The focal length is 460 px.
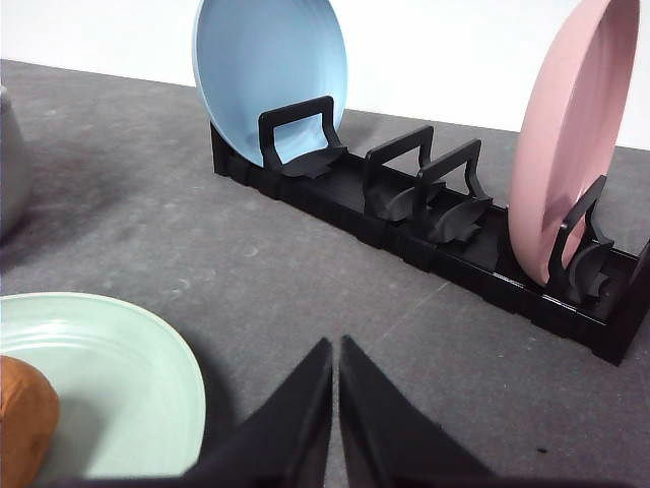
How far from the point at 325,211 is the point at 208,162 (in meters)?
0.176

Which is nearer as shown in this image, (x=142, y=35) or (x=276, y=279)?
(x=276, y=279)

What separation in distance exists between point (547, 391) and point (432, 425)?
0.226 metres

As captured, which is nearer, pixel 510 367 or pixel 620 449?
pixel 620 449

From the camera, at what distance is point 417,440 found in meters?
0.076

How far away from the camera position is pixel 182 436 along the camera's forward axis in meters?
0.220

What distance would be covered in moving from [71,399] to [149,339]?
0.047 meters

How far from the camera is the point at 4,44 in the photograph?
32.47 inches

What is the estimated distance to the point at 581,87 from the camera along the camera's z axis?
340 millimetres

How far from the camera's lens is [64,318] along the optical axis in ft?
0.892

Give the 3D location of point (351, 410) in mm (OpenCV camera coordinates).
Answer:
(4, 34, 92)

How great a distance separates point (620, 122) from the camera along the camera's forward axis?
386 millimetres

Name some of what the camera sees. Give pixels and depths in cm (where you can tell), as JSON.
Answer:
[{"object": "upright blue plate", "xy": [270, 77], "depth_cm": 47.7}, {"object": "pink dish", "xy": [575, 142], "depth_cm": 36.6}, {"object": "black dish rack", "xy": [407, 219]}]

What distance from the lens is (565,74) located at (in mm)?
236

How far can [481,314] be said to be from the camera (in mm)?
326

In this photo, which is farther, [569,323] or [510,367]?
[569,323]

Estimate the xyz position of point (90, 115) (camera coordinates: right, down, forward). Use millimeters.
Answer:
(-324, -170, 617)

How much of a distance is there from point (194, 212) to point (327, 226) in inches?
4.81
